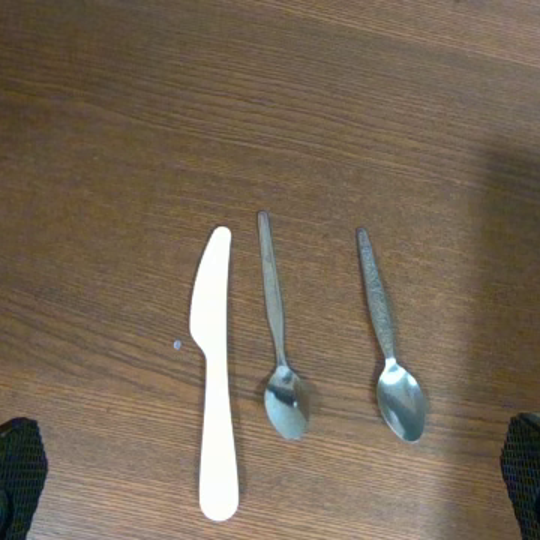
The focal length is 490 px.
### Can you confirm the jaws are lined up with the white knife to within 0.04 m?
A) Yes B) No
B)

### How far does the steel spoon at (401, 398) sit to either side of the jaws?
A) right by 0.076 m B) left by 0.076 m
A)

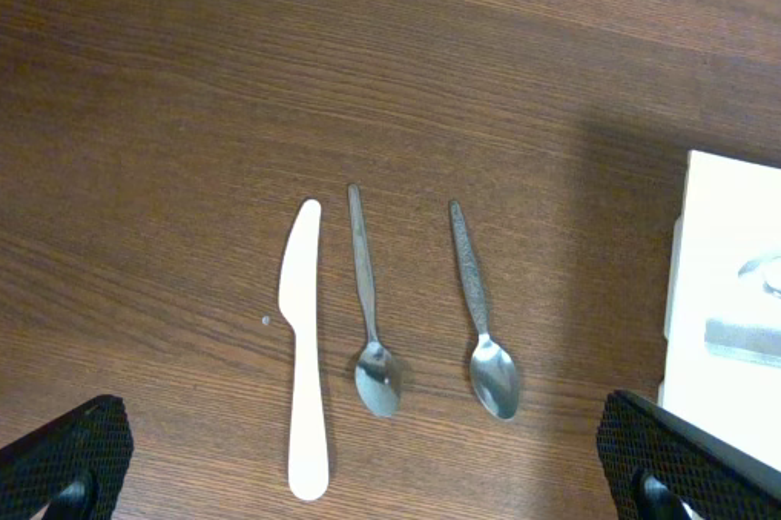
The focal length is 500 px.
### How far does the steel spoon at (494, 375) sit to either side of the jaws?
A) left by 0.076 m B) right by 0.076 m
B)

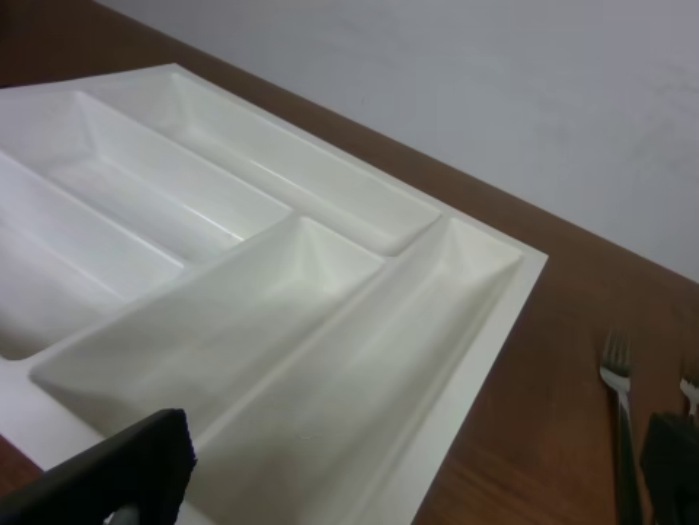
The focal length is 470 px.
### How far does the fork at (615, 359) sit to either side of the jaws?
A) right by 0.171 m B) left by 0.171 m
A)

